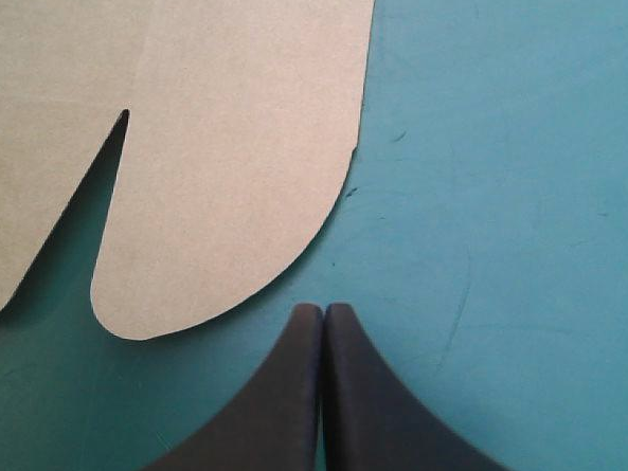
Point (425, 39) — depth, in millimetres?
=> Close to 202 mm.
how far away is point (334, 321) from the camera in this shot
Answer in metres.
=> Around 0.108 m.
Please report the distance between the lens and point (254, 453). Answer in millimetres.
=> It's roughly 66 mm from the lens.
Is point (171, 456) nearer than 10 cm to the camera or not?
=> yes
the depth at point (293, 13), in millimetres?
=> The camera is 210 mm from point (293, 13).
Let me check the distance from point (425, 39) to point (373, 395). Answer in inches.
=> I'd say 6.3 in.
